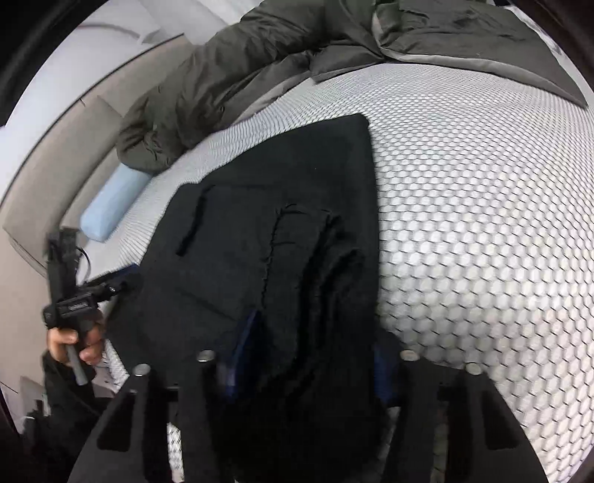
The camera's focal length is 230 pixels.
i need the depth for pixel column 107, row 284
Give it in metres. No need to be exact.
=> 0.21
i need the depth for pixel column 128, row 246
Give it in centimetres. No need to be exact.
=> 39
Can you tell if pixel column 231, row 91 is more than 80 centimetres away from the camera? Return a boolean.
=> False
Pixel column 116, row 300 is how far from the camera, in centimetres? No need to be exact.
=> 23
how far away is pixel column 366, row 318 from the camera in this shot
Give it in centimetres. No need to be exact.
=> 11
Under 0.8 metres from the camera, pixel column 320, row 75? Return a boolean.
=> True
